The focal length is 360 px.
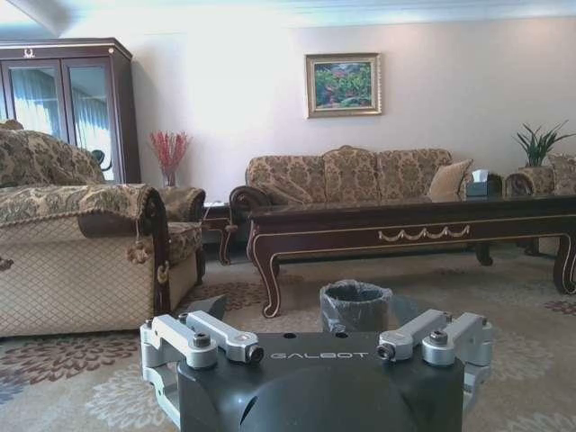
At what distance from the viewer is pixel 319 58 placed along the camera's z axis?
3.65m

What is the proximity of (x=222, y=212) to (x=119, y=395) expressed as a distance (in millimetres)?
1928

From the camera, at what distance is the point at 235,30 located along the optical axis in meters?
3.60

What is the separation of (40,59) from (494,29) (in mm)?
4473

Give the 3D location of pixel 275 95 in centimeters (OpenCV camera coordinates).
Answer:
(-14.2, -130.2, 367.7)

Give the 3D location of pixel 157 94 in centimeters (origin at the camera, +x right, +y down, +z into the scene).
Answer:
(-135.0, -130.5, 361.8)

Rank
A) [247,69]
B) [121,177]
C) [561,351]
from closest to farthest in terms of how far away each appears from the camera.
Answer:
[561,351]
[121,177]
[247,69]

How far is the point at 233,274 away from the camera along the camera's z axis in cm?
262.9

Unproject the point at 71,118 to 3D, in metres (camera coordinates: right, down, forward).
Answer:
(-1.987, -0.938, 3.203)

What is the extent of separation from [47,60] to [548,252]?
173.65 inches

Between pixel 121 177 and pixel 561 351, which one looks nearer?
pixel 561 351

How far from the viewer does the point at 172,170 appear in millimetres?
3537

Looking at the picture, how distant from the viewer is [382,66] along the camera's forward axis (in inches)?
145.53

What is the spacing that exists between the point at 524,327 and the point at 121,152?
3283 mm

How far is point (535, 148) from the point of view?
3.56m

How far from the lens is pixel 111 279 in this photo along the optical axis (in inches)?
58.01

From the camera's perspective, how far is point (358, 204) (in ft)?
5.94

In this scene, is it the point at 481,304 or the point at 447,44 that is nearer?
the point at 481,304

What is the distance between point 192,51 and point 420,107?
8.035ft

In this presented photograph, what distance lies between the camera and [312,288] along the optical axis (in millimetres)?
2166

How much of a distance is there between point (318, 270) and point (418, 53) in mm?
2648

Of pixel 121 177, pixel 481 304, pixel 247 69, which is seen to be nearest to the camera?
pixel 481 304

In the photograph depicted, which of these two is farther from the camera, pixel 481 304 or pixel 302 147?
pixel 302 147
